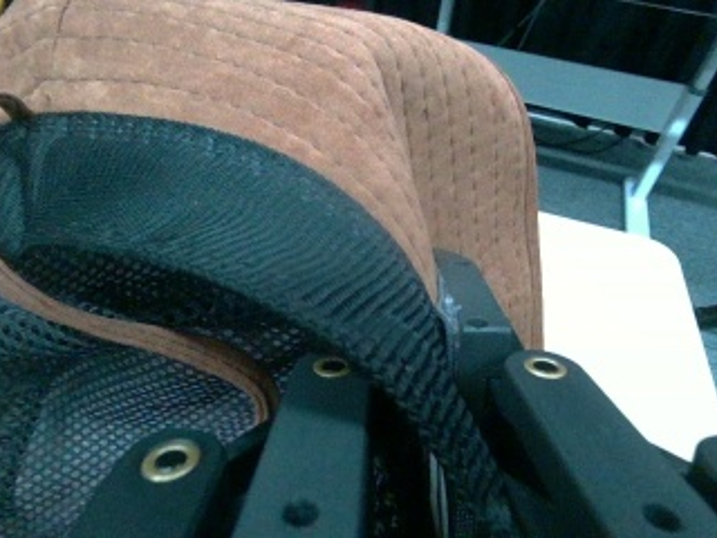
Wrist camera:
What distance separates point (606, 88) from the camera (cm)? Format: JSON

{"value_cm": 146}

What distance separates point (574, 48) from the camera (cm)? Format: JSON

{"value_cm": 177}

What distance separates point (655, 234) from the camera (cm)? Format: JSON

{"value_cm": 153}

